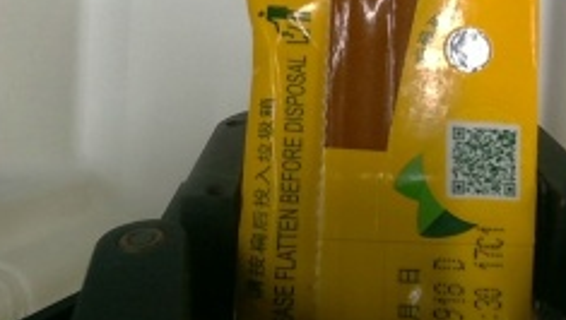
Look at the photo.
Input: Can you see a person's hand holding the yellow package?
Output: No, no hand is visible.
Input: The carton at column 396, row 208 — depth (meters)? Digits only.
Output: 0.072
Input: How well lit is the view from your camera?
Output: Rather dim, and a bit soft
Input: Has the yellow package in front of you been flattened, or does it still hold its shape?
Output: It still holds its shape and hasn't been flattened.
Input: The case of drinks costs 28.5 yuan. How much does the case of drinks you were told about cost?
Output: 28.5 yuan
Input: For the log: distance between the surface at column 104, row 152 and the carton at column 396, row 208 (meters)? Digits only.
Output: 0.152
